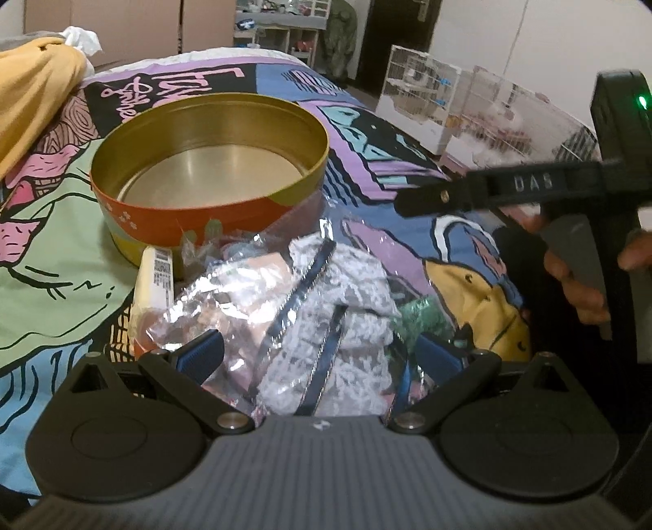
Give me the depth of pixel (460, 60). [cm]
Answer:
171.9 cm
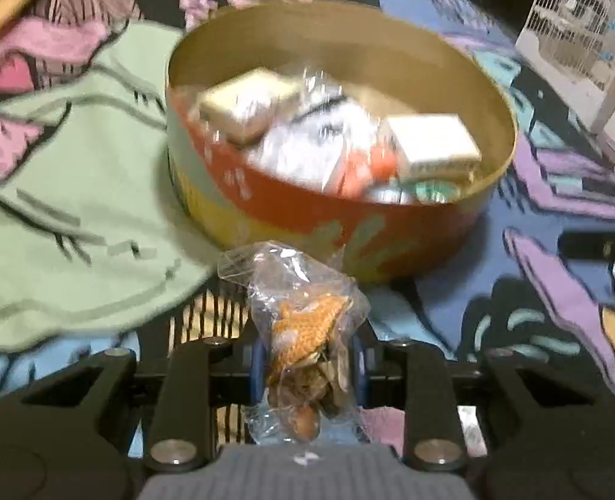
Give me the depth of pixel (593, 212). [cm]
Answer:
37.5 cm
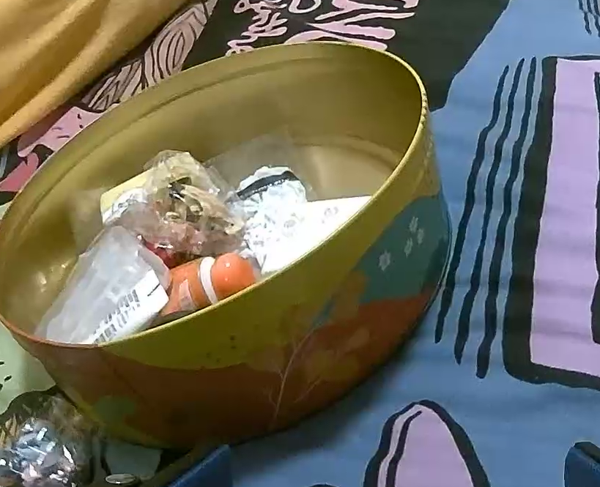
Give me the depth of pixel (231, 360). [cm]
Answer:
21.8 cm
